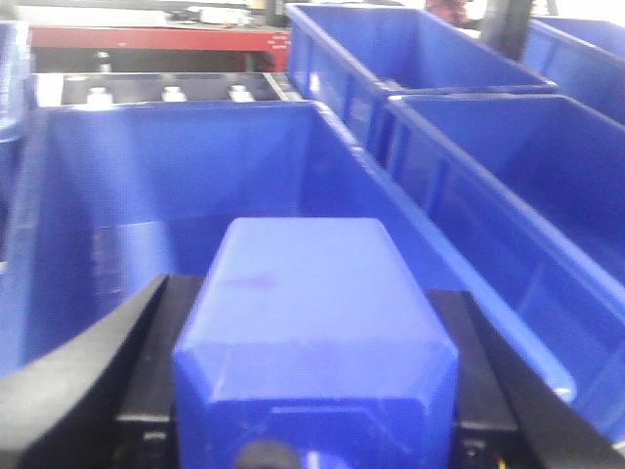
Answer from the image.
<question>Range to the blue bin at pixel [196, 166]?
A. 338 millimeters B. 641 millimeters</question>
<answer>B</answer>
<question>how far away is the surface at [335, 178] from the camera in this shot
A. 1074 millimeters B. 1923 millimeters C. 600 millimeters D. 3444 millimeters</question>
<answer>C</answer>
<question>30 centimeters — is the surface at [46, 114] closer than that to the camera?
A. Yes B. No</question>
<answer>B</answer>
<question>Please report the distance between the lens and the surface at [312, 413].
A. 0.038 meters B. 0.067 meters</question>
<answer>B</answer>
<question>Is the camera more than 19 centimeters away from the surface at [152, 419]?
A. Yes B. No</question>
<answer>B</answer>
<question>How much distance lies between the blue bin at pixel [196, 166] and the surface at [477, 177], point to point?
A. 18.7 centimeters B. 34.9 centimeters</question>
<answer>B</answer>
